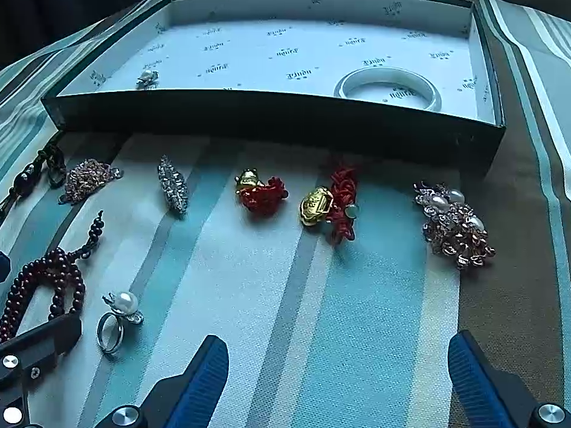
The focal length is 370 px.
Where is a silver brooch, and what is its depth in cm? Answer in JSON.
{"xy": [453, 230], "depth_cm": 15.8}
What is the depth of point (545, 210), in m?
0.178
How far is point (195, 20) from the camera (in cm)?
33.6
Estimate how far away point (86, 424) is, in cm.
11.9
